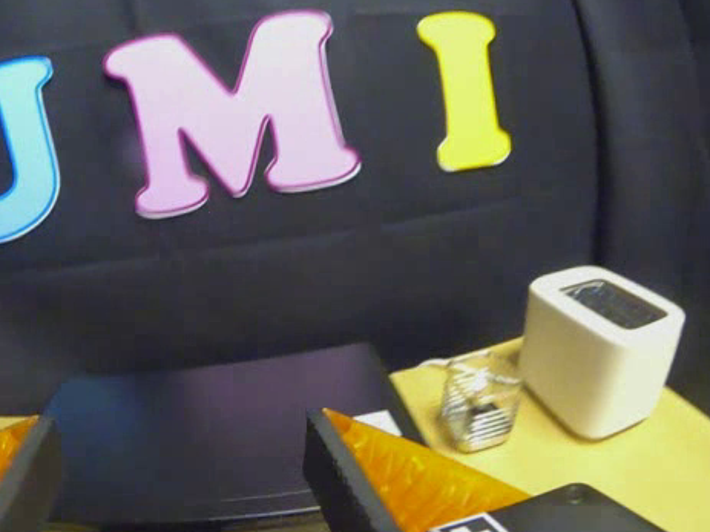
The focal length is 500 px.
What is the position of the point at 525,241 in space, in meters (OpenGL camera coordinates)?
(0.342, 0.046, -0.956)

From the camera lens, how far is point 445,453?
0.584 metres

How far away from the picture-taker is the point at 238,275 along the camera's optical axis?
0.770 metres

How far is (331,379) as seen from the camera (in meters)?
0.447

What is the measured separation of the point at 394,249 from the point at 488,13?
53.9cm

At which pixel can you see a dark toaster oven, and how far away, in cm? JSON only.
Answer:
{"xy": [201, 420], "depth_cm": 38.8}

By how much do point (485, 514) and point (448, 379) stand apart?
1.866ft

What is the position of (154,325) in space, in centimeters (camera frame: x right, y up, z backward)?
(-31.1, -11.4, -74.6)

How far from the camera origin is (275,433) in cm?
37.4

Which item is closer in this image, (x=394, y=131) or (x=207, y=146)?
(x=207, y=146)

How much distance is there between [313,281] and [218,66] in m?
0.415

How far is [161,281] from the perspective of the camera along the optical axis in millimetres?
734

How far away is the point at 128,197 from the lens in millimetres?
686

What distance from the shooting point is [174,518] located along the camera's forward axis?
0.279m

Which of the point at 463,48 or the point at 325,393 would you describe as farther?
the point at 463,48

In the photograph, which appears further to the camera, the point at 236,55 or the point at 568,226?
the point at 568,226

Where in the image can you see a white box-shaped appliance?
(603, 345)

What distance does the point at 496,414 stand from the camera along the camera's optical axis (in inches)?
22.77

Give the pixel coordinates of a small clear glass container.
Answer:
[480, 402]

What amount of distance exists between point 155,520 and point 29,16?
30.70 inches
